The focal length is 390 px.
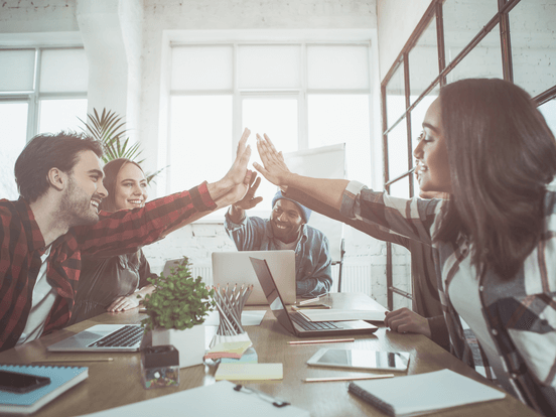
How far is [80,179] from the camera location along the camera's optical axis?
4.86ft

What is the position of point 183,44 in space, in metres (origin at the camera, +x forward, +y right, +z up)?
(4.52, -1.09, 1.89)

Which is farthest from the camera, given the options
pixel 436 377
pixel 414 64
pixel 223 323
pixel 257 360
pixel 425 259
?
pixel 414 64

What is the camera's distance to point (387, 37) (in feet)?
12.8

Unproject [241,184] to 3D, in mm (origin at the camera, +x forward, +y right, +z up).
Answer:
(1795, -169, 109)

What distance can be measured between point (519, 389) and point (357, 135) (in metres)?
3.90

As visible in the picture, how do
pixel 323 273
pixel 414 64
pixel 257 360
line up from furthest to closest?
pixel 414 64 → pixel 323 273 → pixel 257 360

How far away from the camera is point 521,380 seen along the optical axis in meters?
0.74

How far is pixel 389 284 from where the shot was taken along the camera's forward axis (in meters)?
3.95

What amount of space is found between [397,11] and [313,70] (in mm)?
1163

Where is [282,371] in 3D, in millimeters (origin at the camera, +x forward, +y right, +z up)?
(757, 9, -317)

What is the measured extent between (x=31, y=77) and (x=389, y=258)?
450 centimetres

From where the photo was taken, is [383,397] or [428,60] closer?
[383,397]

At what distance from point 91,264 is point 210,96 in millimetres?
3167

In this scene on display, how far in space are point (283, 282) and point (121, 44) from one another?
3402 millimetres

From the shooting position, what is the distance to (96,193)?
1523mm

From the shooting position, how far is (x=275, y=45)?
449 centimetres

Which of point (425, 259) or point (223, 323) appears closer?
point (223, 323)

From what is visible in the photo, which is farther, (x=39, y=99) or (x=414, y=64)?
(x=39, y=99)

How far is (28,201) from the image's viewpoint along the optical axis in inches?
54.2

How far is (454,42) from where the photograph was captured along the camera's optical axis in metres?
2.34

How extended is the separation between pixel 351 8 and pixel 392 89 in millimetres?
1232

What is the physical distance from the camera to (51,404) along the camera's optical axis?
2.04 feet
